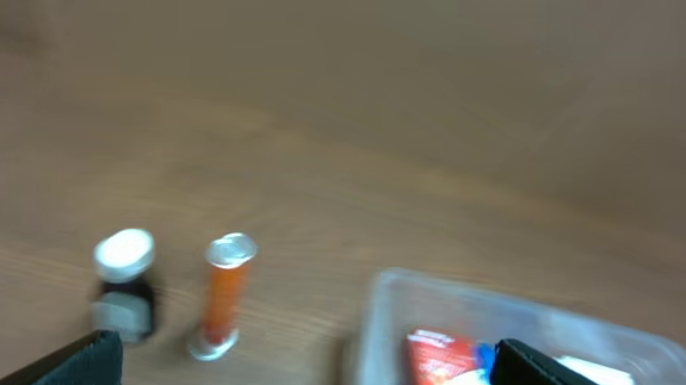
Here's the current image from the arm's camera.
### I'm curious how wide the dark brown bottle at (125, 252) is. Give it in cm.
approx. 4.1cm

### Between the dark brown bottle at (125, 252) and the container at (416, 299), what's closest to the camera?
the dark brown bottle

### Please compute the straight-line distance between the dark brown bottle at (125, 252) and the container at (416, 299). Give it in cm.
approx. 25.3cm

